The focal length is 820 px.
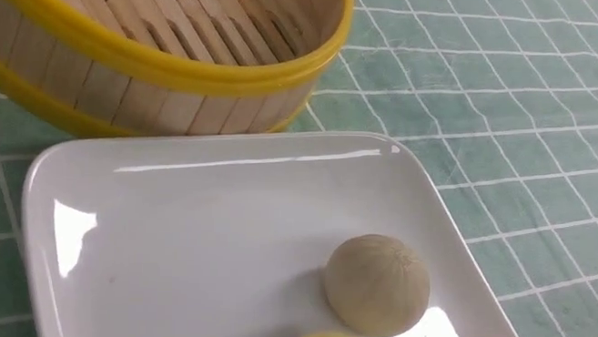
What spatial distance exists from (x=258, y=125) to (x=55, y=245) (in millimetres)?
137

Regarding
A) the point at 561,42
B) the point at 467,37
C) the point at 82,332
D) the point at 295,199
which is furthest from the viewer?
the point at 561,42

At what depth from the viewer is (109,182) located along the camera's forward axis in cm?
38.2

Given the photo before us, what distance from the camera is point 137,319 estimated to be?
1.160 ft

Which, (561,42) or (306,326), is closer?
(306,326)

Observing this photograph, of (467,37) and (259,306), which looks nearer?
(259,306)

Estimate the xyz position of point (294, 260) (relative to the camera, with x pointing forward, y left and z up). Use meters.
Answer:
(0.415, 0.002, -0.047)

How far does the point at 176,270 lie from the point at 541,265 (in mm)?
263

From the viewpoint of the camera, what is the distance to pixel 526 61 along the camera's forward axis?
70.5 centimetres

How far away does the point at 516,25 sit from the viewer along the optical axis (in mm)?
739

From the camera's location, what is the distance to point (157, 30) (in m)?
0.444

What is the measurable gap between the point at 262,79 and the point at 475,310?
0.591 feet

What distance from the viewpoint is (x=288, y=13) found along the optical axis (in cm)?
50.6

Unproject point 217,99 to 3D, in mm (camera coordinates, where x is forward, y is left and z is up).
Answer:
(399, 39, 33)

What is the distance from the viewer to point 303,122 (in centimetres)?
50.9

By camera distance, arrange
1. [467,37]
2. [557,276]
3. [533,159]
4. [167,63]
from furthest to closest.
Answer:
[467,37] > [533,159] > [557,276] > [167,63]

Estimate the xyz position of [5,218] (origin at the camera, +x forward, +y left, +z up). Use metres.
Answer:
(0.364, 0.130, -0.022)

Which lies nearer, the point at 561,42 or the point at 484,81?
the point at 484,81

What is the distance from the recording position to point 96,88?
386mm

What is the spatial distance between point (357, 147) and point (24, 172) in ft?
0.625

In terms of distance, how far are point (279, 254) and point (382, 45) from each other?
0.251 m

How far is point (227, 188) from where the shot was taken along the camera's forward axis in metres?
0.421
